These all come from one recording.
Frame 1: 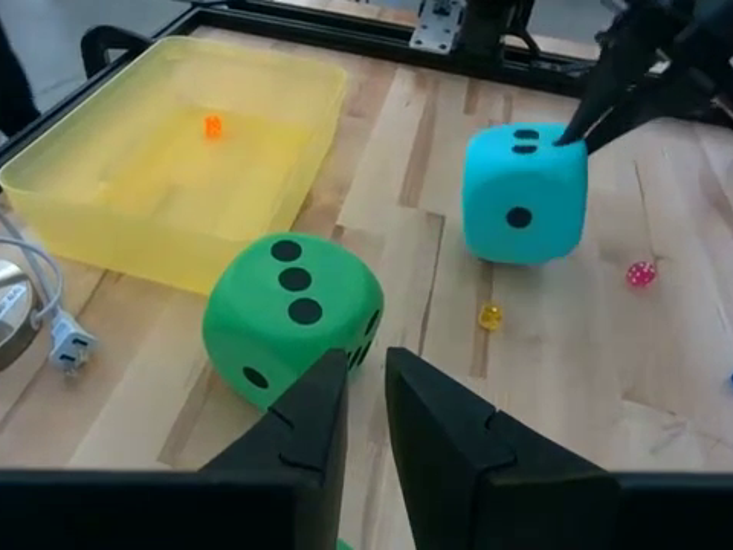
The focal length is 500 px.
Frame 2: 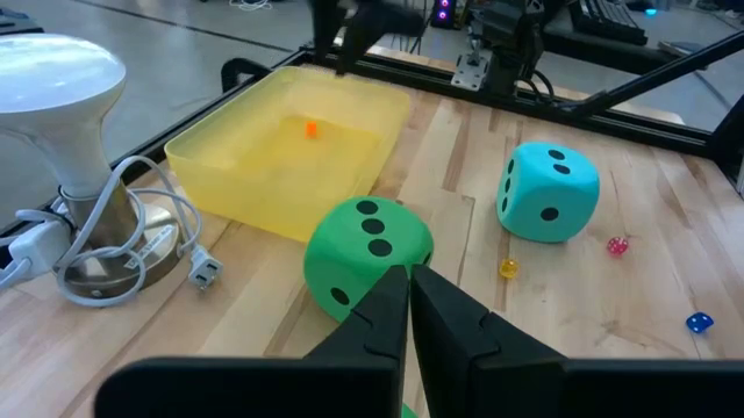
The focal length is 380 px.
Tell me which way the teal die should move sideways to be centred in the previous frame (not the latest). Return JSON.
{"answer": "left"}
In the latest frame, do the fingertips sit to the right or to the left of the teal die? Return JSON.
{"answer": "left"}
